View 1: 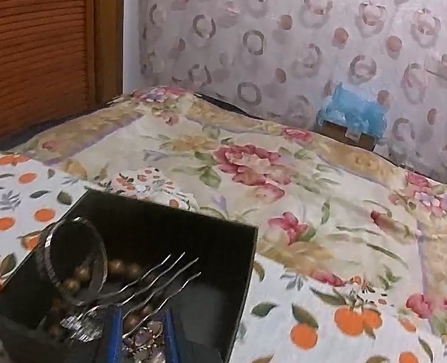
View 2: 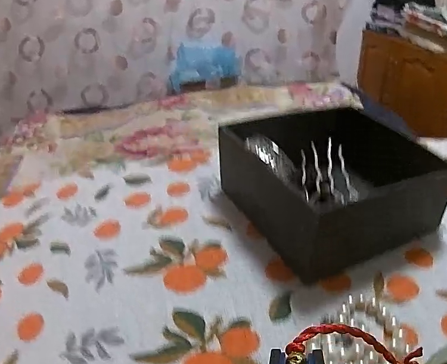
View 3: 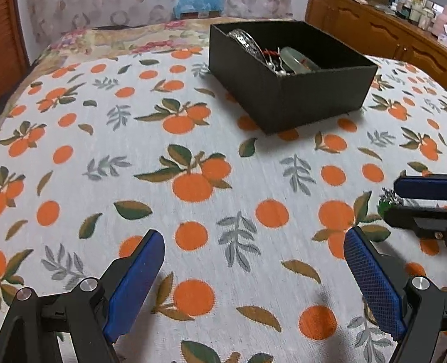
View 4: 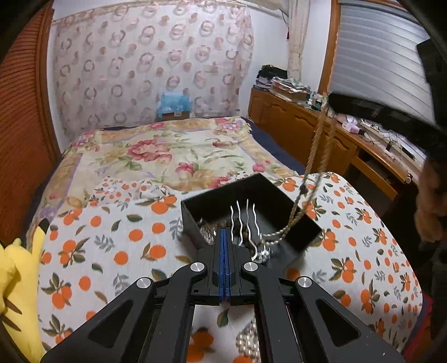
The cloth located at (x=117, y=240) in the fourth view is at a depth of 20cm.
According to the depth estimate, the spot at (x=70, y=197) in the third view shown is 16cm from the camera.
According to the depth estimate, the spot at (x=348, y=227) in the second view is 19cm from the camera.
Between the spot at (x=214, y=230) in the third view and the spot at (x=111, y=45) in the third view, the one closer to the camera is the spot at (x=214, y=230) in the third view.
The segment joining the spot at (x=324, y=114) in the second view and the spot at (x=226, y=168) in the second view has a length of 10cm.
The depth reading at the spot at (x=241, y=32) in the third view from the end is 201cm.
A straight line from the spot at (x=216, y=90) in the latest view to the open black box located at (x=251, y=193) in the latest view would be 192cm long.
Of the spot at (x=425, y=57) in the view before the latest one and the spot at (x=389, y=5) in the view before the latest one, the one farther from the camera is the spot at (x=389, y=5) in the view before the latest one.
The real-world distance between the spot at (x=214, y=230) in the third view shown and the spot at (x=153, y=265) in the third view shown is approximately 5cm.
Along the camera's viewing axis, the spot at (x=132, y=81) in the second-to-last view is 25cm out.
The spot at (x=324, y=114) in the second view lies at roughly 30cm from the camera.
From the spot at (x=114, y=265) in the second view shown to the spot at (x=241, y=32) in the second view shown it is 200cm.
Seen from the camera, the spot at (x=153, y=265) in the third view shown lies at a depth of 11cm.
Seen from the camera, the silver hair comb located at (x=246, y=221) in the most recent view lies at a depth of 24cm.
